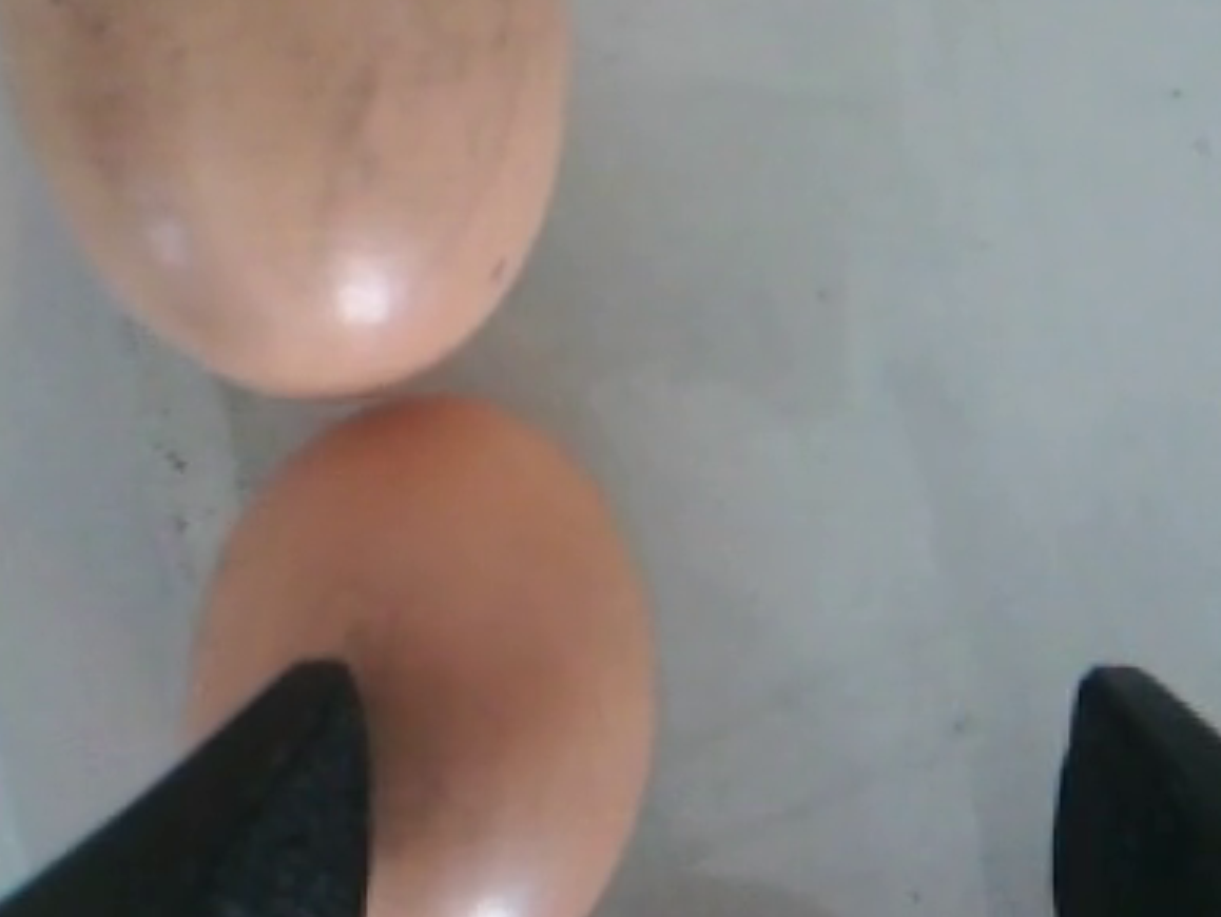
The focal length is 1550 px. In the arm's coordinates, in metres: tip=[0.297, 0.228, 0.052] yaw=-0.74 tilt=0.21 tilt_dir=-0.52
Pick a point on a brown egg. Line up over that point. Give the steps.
Brown egg: at (431, 548)
Going straight down, the gripper lands at: (617, 499)
Gap right in the picture ≈ -0.021 m
Gap up in the picture ≈ 0.010 m, ignoring height (the point only appears below the landing spot because of the viewpoint)
Picture right, in the arm's axes = (cos(yaw), sin(yaw)) = (cos(-0.74), sin(-0.74)) = (0.738, -0.674)
Picture up, in the arm's axes = (-sin(yaw), cos(yaw)) = (0.674, 0.738)
Move = gap right · picture right + gap up · picture up = -0.021 · (0.738, -0.674) + 0.010 · (0.674, 0.738) = (-0.009, 0.022) m
Target = tip + move = (0.297, 0.228) + (-0.009, 0.022) = (0.288, 0.250) m
Length of the move = √((-0.009)² + 0.022²) = 0.024 m
Lined up before the move (within 0.02 m)? 0.024 ≥ 0.02, so no
